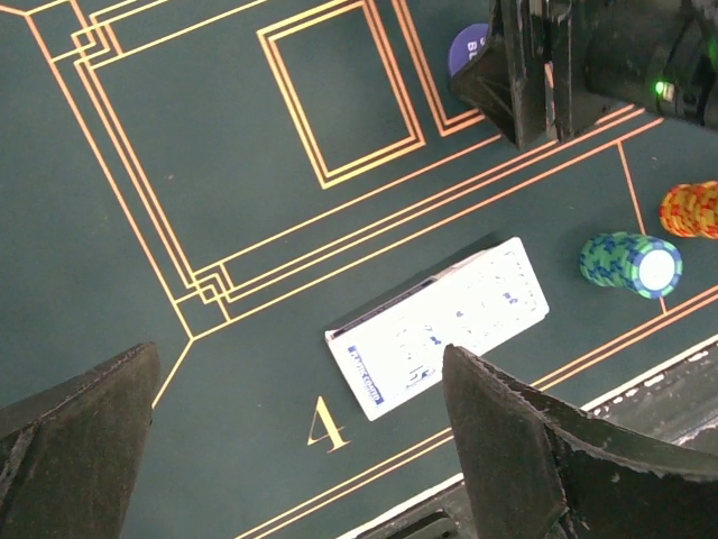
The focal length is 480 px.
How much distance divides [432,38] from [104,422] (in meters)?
0.31

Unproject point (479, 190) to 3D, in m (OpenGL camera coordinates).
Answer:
(0.086, 0.057, -0.354)

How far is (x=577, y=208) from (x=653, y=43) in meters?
0.17

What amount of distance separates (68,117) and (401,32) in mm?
218

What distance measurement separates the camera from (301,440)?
347mm

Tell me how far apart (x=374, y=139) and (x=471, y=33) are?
10.0 cm

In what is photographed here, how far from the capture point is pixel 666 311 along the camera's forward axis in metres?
0.41

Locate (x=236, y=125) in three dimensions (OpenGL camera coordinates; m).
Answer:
(-0.079, 0.092, -0.305)

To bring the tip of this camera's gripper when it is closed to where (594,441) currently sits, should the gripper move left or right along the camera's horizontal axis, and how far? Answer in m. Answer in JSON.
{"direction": "right", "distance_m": 0.055}

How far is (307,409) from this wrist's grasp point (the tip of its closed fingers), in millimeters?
212

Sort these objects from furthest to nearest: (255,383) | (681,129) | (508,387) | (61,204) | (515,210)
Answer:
(681,129), (515,210), (255,383), (61,204), (508,387)

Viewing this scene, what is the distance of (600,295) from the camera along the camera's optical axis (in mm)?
394

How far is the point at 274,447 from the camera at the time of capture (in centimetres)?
34.2

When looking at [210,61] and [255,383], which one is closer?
[210,61]

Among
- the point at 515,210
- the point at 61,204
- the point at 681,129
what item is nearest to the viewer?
the point at 61,204

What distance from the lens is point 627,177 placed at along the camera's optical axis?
1.259ft

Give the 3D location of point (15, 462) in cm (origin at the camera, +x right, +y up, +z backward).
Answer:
(-5.5, -3.1, -7.3)

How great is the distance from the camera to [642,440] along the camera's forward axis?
8.2 centimetres

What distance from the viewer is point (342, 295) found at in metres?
0.34

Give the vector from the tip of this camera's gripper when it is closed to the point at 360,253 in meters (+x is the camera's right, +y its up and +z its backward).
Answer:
(0.019, 0.037, -0.191)

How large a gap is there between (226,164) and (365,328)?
0.465 ft

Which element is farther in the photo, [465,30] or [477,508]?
[465,30]

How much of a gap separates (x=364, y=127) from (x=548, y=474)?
278 millimetres

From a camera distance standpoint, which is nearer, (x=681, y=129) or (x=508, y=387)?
(x=508, y=387)

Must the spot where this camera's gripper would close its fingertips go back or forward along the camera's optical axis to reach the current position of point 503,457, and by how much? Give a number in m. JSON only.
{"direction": "back", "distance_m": 0.047}

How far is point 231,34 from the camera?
297mm

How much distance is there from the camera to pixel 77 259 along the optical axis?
0.957ft
